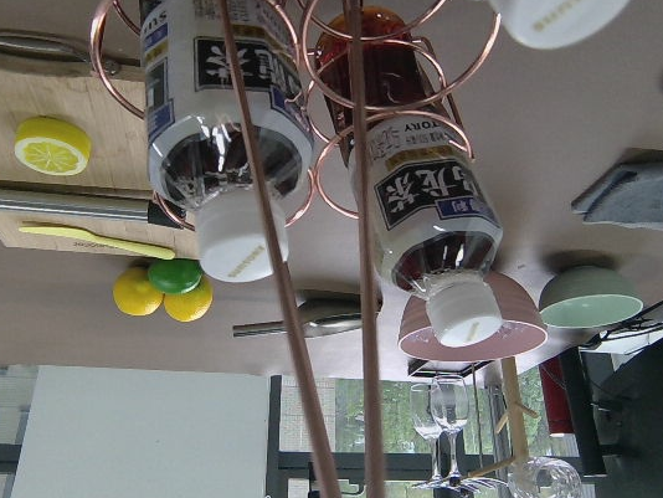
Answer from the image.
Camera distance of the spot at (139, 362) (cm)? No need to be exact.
124 cm
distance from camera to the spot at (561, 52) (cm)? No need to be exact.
44 cm
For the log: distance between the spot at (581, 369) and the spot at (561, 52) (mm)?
886 mm
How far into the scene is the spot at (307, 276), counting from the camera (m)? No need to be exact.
0.82 m
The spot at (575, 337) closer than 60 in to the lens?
Yes
